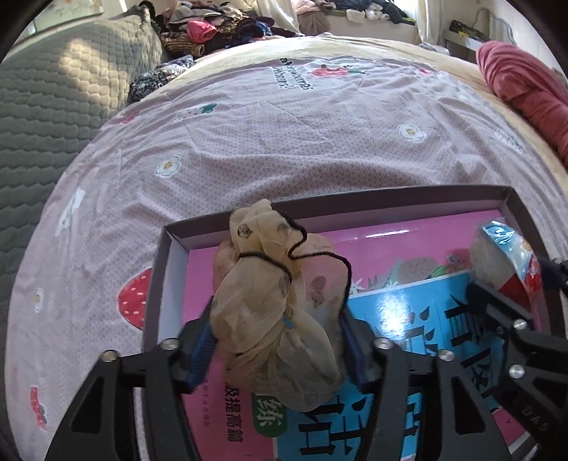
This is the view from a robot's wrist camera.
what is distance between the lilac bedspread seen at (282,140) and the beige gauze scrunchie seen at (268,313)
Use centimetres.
17.6 centimetres

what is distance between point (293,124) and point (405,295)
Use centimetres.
20.0 centimetres

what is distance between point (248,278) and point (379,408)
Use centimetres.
7.1 centimetres

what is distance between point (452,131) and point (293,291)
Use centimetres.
27.5 centimetres

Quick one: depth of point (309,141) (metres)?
0.206 metres

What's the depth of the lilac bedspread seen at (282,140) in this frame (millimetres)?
212 millimetres

